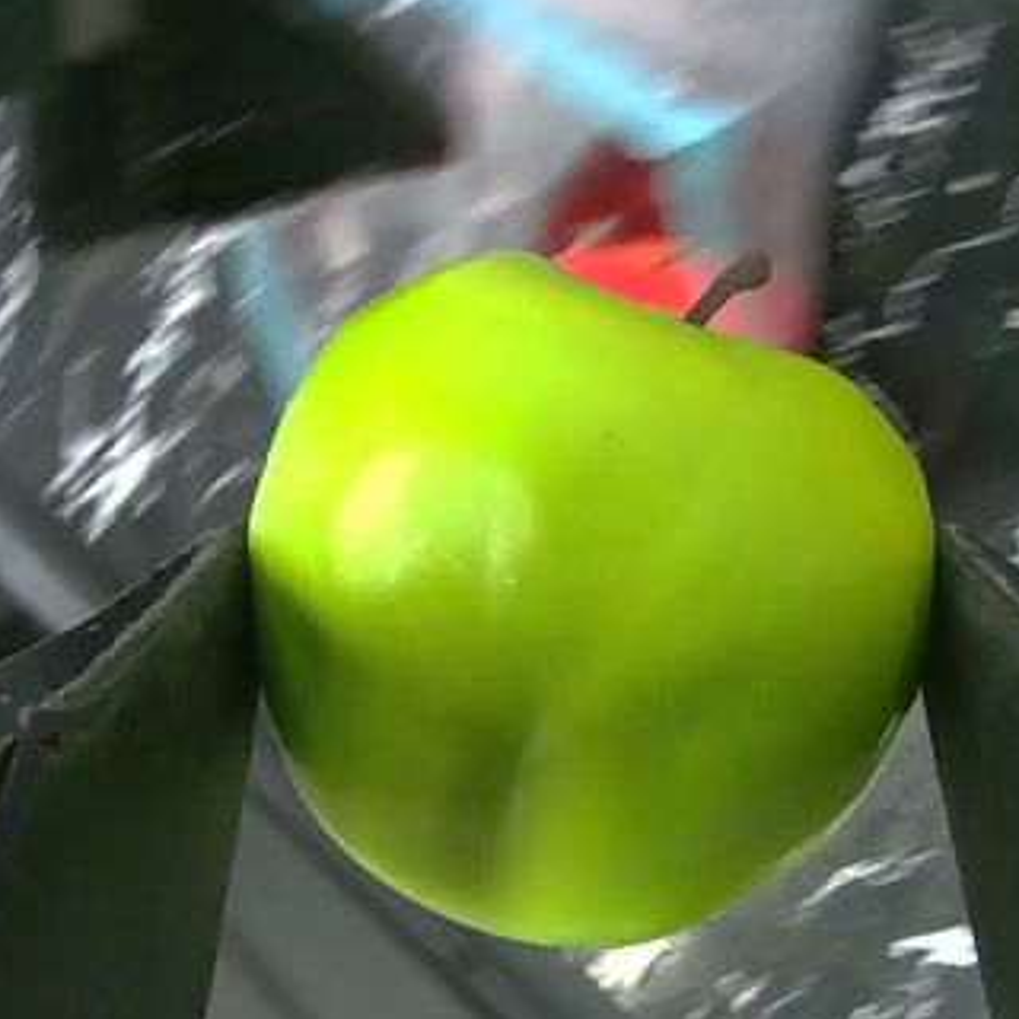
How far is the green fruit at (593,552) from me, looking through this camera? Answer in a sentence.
The camera is 11 centimetres from the green fruit at (593,552).
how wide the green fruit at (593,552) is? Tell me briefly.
Just about 7 centimetres.
